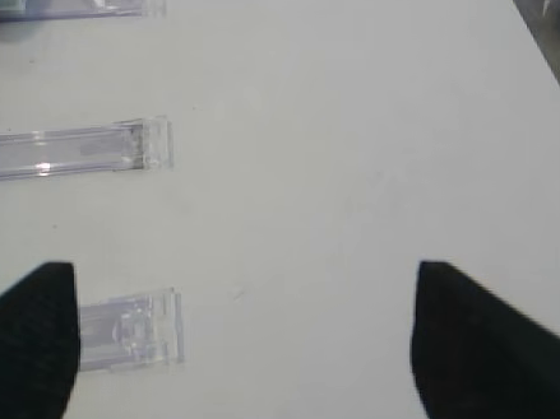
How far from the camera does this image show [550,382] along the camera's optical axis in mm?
79

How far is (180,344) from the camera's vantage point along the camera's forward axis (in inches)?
12.88

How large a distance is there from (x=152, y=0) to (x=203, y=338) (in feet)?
0.918

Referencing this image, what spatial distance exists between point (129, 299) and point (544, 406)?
28.6 centimetres

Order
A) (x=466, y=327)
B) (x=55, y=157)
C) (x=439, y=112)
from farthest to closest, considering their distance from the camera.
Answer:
(x=439, y=112), (x=55, y=157), (x=466, y=327)

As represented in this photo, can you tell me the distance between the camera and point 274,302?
0.343 m

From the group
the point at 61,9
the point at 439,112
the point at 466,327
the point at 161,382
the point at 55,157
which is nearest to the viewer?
the point at 466,327

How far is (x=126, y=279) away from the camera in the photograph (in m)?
0.345

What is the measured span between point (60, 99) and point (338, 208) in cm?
20.3

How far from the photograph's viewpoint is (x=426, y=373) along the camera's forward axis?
11.7 centimetres

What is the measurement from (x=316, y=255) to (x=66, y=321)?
0.255 metres

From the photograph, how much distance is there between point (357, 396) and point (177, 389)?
0.089 meters

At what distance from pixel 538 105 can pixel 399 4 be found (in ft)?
0.433

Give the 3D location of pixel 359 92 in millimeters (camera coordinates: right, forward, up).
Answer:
(55, 433, 82)

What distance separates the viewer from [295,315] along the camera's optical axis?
34.0 cm

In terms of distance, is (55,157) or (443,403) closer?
(443,403)

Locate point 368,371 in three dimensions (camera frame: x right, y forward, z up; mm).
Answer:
(44, 326, -82)

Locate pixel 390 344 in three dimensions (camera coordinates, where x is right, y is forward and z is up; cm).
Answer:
(5.8, 33.5, -7.0)

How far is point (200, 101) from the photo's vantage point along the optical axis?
42.1 cm

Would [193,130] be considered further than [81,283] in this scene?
Yes

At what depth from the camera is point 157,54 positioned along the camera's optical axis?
1.455 feet

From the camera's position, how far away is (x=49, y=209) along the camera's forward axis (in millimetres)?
368

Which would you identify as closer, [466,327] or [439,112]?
[466,327]
